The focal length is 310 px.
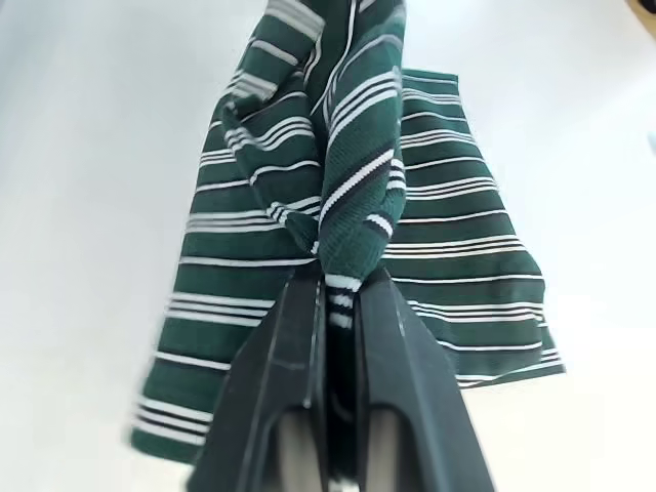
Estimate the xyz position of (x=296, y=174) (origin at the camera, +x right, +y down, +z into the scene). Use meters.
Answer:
(-0.013, -0.031, 0.113)

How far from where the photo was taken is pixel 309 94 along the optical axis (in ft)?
0.42

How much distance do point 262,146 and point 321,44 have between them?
50 millimetres

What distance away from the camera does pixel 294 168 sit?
11.4 cm

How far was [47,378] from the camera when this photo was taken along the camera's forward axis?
131 mm

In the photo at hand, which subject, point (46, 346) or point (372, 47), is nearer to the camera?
point (372, 47)

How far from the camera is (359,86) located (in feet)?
0.29

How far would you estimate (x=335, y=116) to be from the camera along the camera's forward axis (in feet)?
0.30

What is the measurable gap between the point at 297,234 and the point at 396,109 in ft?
0.15

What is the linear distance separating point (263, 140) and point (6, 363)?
0.14 metres

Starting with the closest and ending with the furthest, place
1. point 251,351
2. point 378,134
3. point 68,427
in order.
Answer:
point 251,351 → point 378,134 → point 68,427

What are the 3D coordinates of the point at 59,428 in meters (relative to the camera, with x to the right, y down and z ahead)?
(-0.110, 0.069, 0.125)

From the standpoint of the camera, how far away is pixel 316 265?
0.255ft

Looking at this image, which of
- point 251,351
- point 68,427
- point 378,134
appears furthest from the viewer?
point 68,427

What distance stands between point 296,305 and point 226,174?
0.08 m

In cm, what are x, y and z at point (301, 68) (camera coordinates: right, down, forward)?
(-1.3, -8.3, 13.5)

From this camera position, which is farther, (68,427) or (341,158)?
(68,427)

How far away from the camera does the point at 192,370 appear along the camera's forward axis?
0.10 m

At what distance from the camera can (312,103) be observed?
12.7 cm

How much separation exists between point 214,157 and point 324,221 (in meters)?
0.08

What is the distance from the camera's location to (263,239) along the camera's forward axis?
4.23 inches

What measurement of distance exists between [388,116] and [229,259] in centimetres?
6.9
